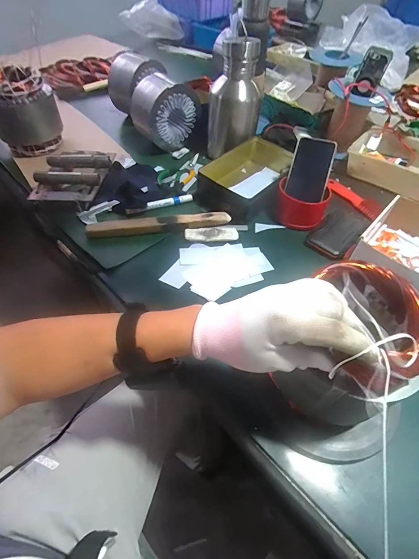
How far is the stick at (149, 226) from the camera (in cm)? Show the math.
Endpoints: (85, 230), (230, 219)
Physical size ≈ 28.2 cm
Apparent size = √((230 - 85)² + (230 - 219)²) = 145 px
Focal length ≈ 310 px
Distance = focal length · physical size / apparent size = 310 · 28.2 / 145 = 60.3 cm
